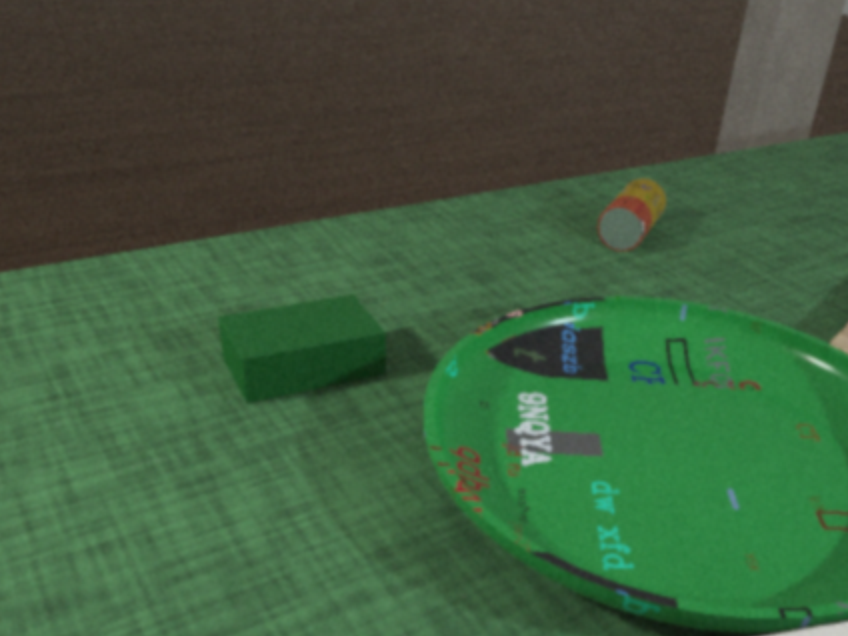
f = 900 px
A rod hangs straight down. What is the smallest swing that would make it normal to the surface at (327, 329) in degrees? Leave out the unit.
0
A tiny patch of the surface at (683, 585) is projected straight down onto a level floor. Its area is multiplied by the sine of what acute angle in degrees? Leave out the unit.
87
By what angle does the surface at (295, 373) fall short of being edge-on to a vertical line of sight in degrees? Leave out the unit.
0
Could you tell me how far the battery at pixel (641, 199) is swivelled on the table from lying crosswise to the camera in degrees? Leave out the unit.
63
